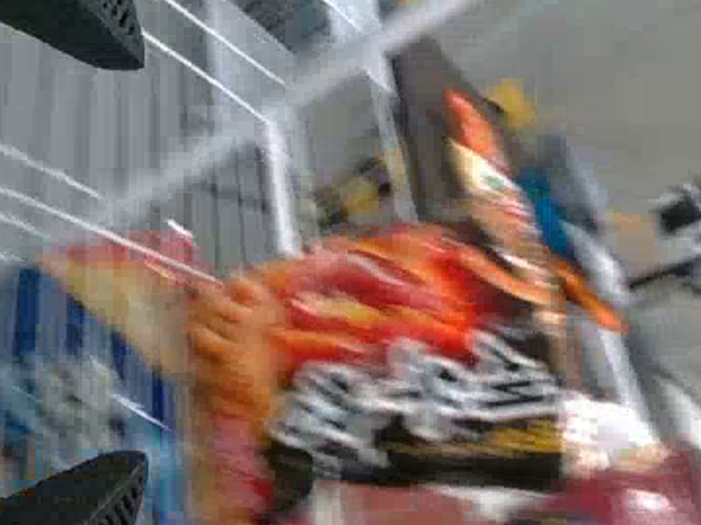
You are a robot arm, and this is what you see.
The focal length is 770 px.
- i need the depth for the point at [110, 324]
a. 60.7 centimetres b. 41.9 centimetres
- b.
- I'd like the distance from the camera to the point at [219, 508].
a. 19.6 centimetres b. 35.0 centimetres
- b.
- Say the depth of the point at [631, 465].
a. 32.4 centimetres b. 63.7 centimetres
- a.
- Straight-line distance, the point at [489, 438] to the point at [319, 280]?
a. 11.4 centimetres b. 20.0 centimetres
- a.
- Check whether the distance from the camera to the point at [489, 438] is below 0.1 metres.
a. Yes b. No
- b.
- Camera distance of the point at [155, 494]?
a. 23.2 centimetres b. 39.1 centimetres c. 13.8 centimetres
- b.
